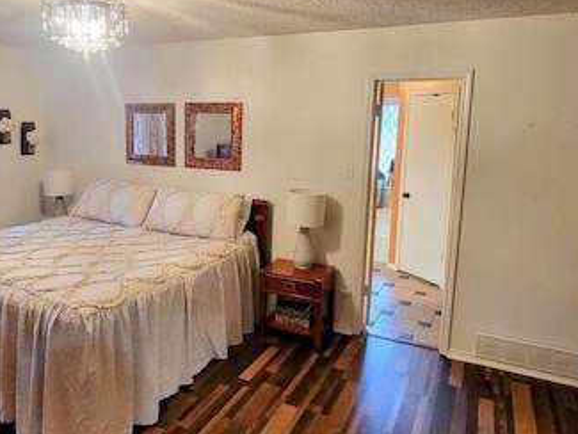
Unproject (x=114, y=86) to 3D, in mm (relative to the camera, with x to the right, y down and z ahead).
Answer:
(-1628, -1219, 4058)

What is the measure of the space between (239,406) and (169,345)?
0.52 m

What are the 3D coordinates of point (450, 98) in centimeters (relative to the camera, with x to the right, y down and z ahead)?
(152, -114, 445)

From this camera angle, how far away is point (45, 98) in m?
4.35

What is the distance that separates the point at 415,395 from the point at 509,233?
3.83 ft

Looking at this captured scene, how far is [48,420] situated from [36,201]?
305 cm

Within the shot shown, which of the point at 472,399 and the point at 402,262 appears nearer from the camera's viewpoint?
the point at 472,399

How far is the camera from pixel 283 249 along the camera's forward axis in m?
3.68

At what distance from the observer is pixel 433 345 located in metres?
3.47

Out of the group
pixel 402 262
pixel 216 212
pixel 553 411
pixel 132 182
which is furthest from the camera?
pixel 402 262

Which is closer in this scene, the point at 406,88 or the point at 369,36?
the point at 369,36

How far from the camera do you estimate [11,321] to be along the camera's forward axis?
2142mm

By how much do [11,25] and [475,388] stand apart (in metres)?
3.98

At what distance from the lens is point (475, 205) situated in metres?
3.10

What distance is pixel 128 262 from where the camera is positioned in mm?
2755

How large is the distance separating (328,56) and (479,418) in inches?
96.5

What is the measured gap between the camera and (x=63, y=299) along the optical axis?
6.90 feet

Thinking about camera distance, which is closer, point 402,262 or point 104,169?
point 104,169

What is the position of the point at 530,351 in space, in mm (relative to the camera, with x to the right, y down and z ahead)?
(1504, 830, 3102)

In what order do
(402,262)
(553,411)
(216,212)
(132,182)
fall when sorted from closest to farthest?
1. (553,411)
2. (216,212)
3. (132,182)
4. (402,262)

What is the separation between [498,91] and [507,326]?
1.50 metres

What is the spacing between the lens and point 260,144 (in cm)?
360

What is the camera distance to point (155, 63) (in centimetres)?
384
